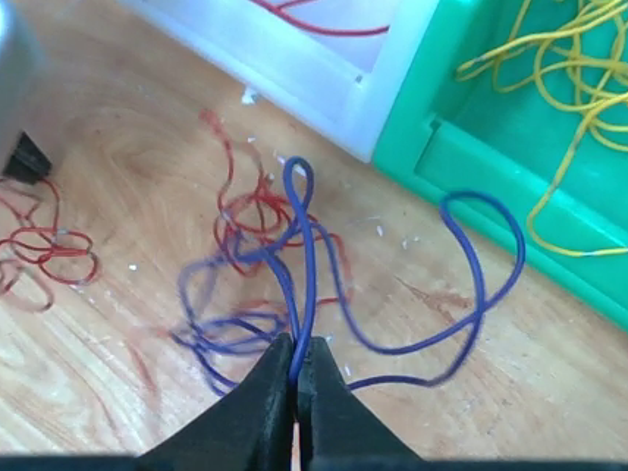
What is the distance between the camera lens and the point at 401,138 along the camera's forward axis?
0.21 m

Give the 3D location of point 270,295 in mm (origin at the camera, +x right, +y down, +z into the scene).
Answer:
(-17, 24, 246)

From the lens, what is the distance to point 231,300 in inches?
9.75

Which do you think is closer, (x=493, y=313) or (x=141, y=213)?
(x=493, y=313)

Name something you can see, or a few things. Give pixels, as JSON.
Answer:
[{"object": "purple cable", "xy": [304, 258]}]

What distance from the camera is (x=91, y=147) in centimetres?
26.9

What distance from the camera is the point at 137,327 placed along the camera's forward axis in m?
0.25

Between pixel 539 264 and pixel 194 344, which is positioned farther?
pixel 194 344

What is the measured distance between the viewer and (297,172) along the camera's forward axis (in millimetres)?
254

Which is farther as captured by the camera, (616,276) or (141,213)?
(141,213)

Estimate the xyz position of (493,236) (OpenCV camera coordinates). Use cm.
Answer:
(5.9, 0.1, 20.7)

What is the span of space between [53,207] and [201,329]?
0.272 feet

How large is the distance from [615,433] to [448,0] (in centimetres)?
15.8

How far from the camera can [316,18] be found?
0.26 m

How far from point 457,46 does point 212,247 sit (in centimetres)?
12.3

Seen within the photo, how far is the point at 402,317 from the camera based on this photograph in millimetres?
237

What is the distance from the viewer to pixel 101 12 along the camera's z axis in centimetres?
28.2
